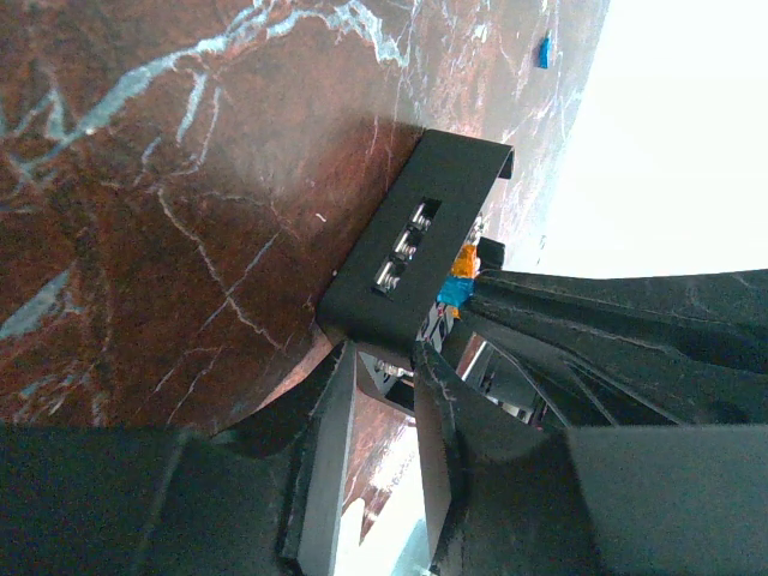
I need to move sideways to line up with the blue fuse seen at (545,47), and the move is 0.109 meters to the right.
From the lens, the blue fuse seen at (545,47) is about 0.299 meters away.
